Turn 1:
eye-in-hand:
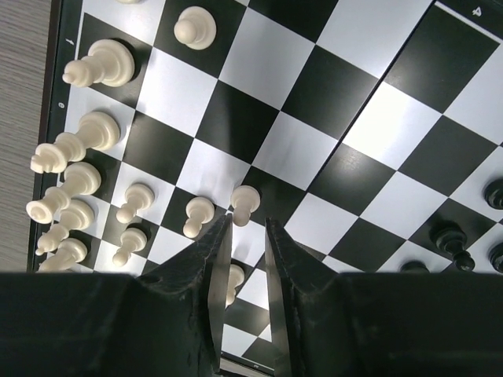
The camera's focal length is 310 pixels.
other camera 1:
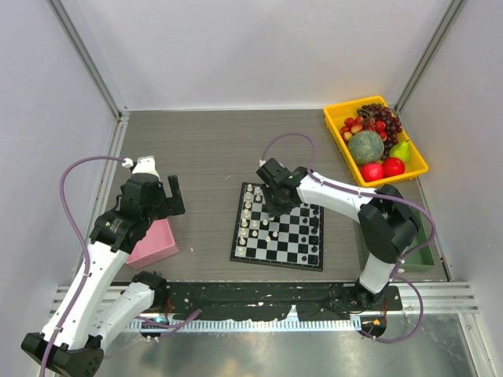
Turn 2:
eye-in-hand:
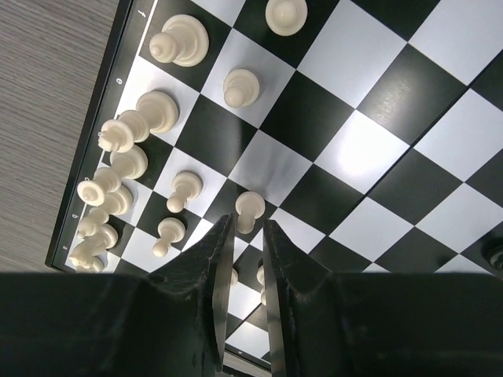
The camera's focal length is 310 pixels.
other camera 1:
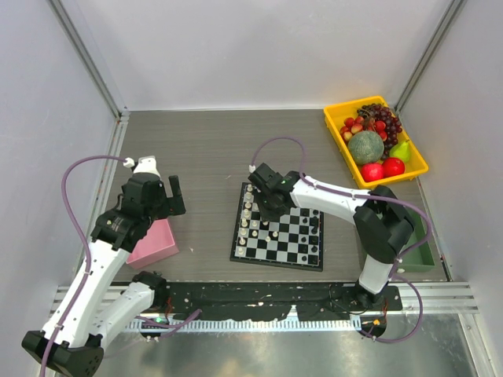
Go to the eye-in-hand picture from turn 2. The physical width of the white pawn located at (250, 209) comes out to 1.4 cm.
